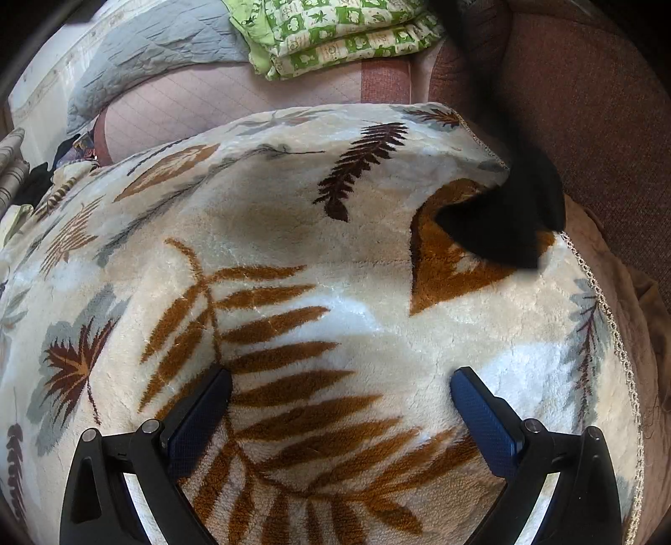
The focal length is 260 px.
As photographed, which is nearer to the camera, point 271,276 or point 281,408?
point 281,408

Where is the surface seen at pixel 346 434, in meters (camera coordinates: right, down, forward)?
(0.003, 0.054, 0.091)

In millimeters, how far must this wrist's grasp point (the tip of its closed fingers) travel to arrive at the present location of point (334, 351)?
20

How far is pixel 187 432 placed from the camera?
65 mm

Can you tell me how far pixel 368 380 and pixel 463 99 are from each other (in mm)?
559

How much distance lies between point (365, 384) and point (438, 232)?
11.3cm

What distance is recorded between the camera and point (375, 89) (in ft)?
1.191

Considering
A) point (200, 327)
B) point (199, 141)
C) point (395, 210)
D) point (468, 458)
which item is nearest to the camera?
point (468, 458)

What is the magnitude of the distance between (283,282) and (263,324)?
0.026 metres

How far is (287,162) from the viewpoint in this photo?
21.7 cm

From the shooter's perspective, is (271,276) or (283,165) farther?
(283,165)

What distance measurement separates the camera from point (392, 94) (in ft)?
1.223

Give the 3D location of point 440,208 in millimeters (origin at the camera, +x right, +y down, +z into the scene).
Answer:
(78, -67, 177)

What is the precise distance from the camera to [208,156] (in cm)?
26.0

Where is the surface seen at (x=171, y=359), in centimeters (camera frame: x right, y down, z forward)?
(-7.8, 2.9, 10.0)

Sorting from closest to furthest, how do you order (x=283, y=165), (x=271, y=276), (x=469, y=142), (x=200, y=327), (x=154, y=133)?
(x=200, y=327) < (x=271, y=276) < (x=283, y=165) < (x=469, y=142) < (x=154, y=133)

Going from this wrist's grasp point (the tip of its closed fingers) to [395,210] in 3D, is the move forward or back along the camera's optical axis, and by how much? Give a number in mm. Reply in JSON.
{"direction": "forward", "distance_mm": 45}

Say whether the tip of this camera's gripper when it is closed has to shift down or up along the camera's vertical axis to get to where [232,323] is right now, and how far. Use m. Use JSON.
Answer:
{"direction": "up", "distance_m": 0.024}

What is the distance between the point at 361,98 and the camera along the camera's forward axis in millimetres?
375

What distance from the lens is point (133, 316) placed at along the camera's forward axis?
108 mm

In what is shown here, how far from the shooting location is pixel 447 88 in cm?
35.0

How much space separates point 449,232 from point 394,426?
0.130 m

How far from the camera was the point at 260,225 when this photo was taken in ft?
0.496

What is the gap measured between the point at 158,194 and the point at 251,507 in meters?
0.293

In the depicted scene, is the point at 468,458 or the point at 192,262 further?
the point at 192,262

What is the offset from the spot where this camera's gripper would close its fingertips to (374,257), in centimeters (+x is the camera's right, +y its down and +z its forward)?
(2.0, -5.9, 1.8)

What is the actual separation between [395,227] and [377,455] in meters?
0.134
